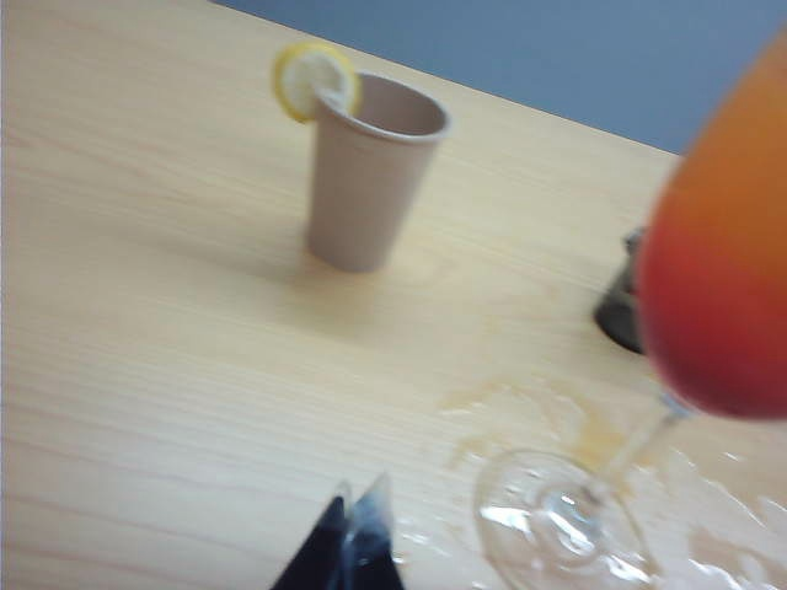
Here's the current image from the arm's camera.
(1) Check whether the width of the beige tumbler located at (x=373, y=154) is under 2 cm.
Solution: no
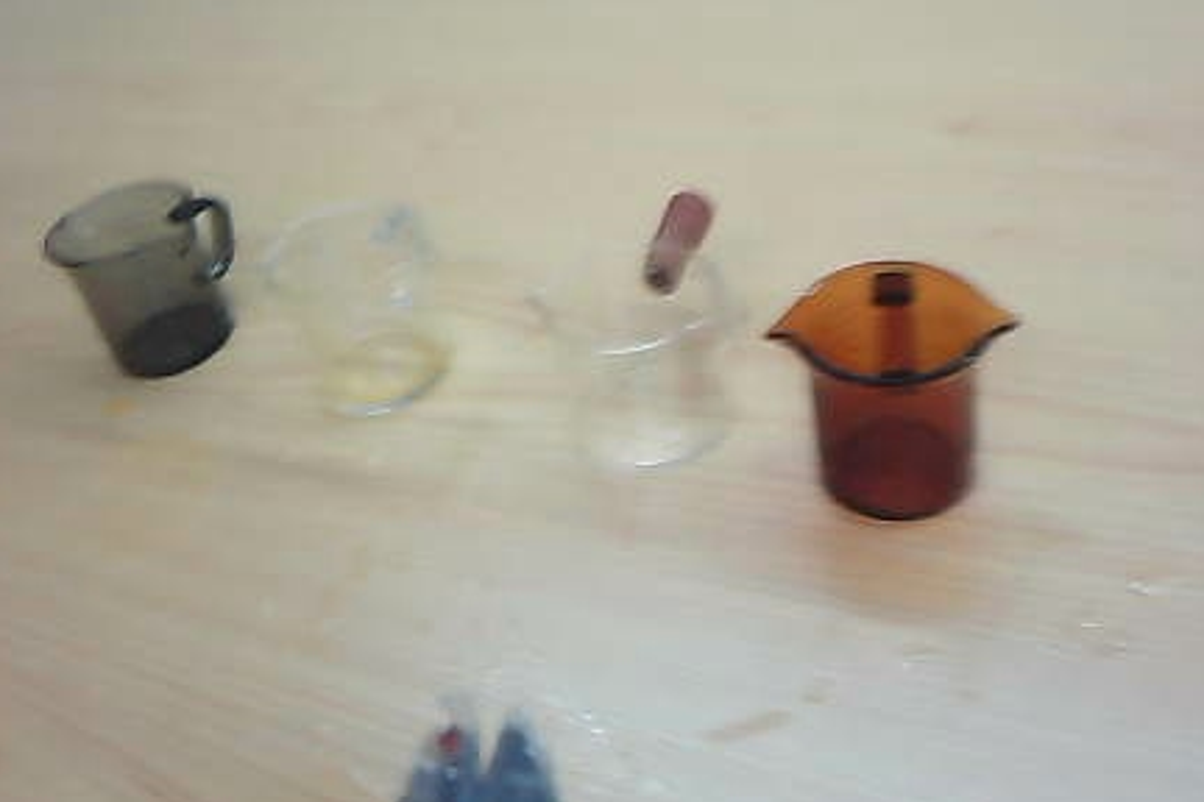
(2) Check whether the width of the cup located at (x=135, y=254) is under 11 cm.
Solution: yes
